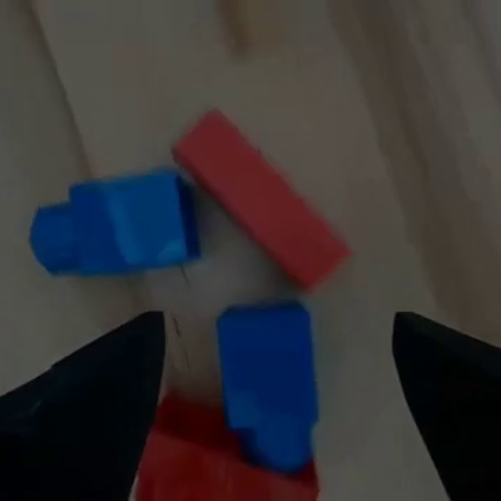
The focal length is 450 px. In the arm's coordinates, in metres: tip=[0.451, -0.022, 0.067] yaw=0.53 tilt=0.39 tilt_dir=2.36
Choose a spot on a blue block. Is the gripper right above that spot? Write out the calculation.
Blue block: at (121, 230)
Spot straight below the gripper: (284, 309)
Offset right in the image ≈ -0.055 m
Offset up in the image ≈ 0.027 m
Image right, in the arm's axes = (cos(yaw), sin(yaw)) = (cos(0.53), sin(0.53)) = (0.863, 0.506)
Image up, in the arm's axes = (-sin(yaw), cos(yaw)) = (-0.506, 0.863)
Move = offset right * image right + offset up * image up = -0.055 * (0.863, 0.506) + 0.027 * (-0.506, 0.863) = (-0.061, -0.005) m
Target = tip + move = (0.451, -0.022) + (-0.061, -0.005) = (0.390, -0.027) m
Distance to move = sqrt((-0.061)^2 + (-0.005)^2) = 0.061 m
Lined up (within 0.02 m)? 0.061 >= 0.02, so no
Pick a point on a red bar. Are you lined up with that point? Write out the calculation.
Red bar: at (227, 164)
Spot straight below the gripper: (284, 309)
Offset right in the image ≈ -0.022 m
Offset up in the image ≈ 0.052 m
Image right, in the arm's axes = (cos(yaw), sin(yaw)) = (cos(0.53), sin(0.53)) = (0.863, 0.506)
Image up, in the arm's axes = (-sin(yaw), cos(yaw)) = (-0.506, 0.863)
Move = offset right * image right + offset up * image up = -0.022 * (0.863, 0.506) + 0.052 * (-0.506, 0.863) = (-0.045, 0.034) m
Target = tip + move = (0.451, -0.022) + (-0.045, 0.034) = (0.406, 0.012) m
Distance to move = sqrt((-0.045)^2 + 0.034^2) = 0.056 m
Lined up (within 0.02 m)? 0.056 >= 0.02, so no
